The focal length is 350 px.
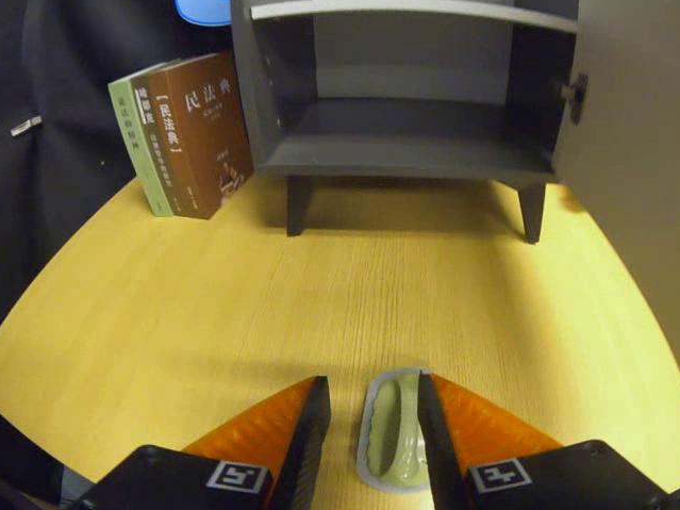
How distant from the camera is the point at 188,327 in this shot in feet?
1.193

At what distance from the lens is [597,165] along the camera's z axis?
23.9 cm

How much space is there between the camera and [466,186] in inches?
20.81

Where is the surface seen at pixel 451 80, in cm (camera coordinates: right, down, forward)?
(19.4, -35.8, 52.8)

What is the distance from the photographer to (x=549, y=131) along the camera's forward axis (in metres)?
0.340

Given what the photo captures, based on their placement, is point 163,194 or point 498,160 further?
point 163,194

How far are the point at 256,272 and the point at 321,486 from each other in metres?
0.288

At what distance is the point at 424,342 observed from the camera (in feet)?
1.063

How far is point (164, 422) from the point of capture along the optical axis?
0.906 ft

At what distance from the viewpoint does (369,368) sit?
30.9 cm

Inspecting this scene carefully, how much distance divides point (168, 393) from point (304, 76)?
1.739ft

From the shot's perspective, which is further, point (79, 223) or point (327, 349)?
point (79, 223)

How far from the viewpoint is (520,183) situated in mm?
381

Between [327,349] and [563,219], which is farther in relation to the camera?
[563,219]

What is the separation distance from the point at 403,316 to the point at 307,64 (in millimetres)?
463

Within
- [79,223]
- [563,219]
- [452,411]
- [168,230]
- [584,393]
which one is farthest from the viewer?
[79,223]

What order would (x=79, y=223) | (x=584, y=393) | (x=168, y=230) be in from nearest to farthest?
(x=584, y=393)
(x=168, y=230)
(x=79, y=223)

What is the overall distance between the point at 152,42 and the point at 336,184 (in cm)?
58.8

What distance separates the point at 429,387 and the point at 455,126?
43.5 cm

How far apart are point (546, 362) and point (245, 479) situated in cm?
31.3

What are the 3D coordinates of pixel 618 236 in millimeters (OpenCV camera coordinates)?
(218, -13, 211)

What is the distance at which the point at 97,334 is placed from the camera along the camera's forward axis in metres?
0.362

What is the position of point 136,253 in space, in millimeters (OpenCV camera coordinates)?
(-315, 3, 476)
